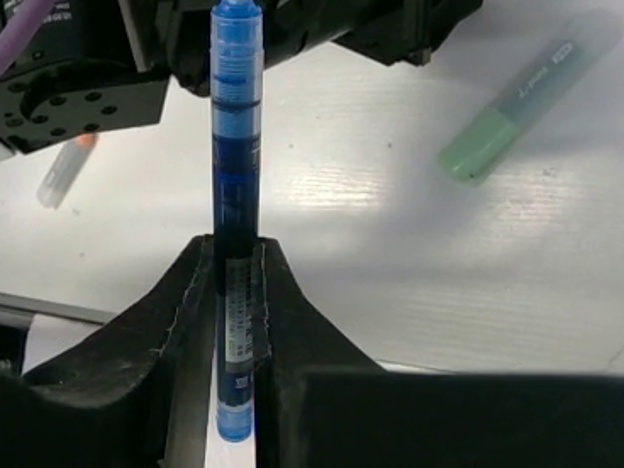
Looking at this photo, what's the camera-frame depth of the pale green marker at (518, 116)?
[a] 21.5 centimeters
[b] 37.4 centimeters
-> b
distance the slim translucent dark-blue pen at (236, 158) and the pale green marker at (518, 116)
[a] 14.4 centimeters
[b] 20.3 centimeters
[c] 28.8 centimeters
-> c
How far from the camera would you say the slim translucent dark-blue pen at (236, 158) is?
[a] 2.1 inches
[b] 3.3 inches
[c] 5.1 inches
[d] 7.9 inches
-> c
